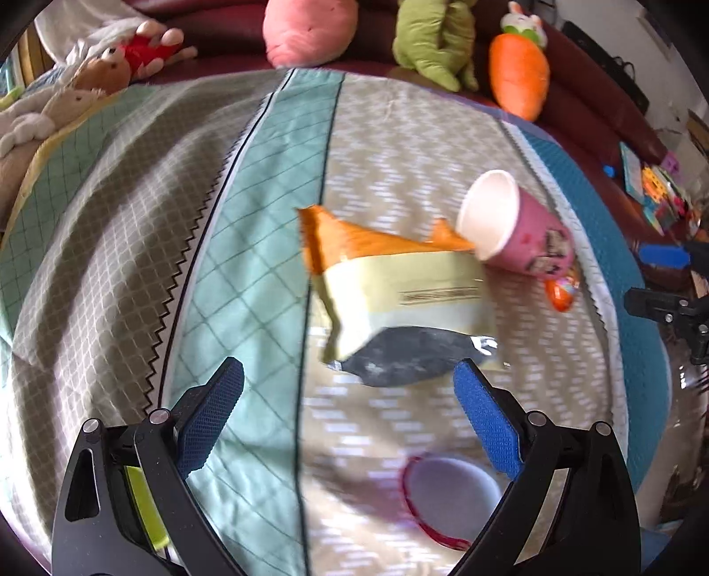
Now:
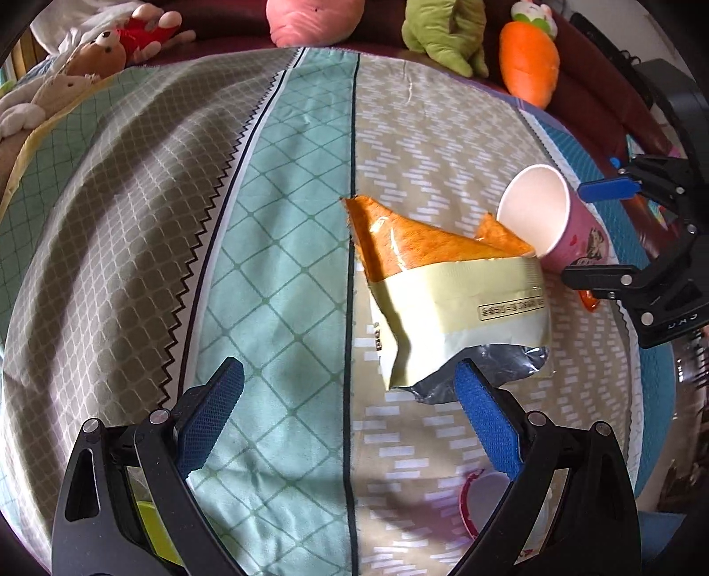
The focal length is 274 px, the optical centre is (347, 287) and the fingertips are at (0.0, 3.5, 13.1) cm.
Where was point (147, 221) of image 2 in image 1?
[146, 227]
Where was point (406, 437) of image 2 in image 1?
[351, 416]
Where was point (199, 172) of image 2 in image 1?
[191, 187]
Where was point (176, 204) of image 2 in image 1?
[171, 213]
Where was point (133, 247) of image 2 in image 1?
[133, 248]
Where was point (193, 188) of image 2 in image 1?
[186, 201]
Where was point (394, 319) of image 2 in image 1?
[330, 304]
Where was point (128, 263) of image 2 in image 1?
[129, 261]
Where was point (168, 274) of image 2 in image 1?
[161, 271]
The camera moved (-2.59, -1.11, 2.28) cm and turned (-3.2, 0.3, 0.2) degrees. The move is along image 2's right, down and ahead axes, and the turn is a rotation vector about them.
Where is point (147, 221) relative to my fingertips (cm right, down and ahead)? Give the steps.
Match in image 1: (146, 227)
Lens distortion: significant, but it mostly cancels in the depth
Corrected for the turn = (146, 227) rotated by (3.2, -0.3, -0.2) degrees = (141, 211)
Shift in y = 211 − 221 = -10 px
Pixels from centre = 211 − 287 = -76 px
Depth = (focal length × move down − pixels from centre × move ahead) ÷ shift = (274 × (-1.11) − (-76) × 2.28) ÷ (-10) = (-304.14 − (-173.28)) ÷ (-10) = -130.86 ÷ (-10) = 13.1 cm
Right of the camera ≈ -12.3 cm
Down from the camera ≈ -4.1 cm
From the fingertips = (right, down, depth) − fingertips = (-12.3, -4.1, 13.1) − (0.0, 3.5, 13.1) = (-12.3, -7.6, 0.0) cm
Between the fingers? no
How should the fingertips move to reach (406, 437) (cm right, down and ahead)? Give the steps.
Match in image 1: (351, 416)
Lens distortion: too large to triangulate
Estimated depth ≈ 11.3 cm
Right of the camera ≈ 2.8 cm
Down from the camera ≈ 7.1 cm
From the fingertips = (right, down, depth) − fingertips = (2.8, 7.1, 11.3) − (0.0, 3.5, 13.1) = (2.8, 3.6, -1.8) cm
Between the fingers? no
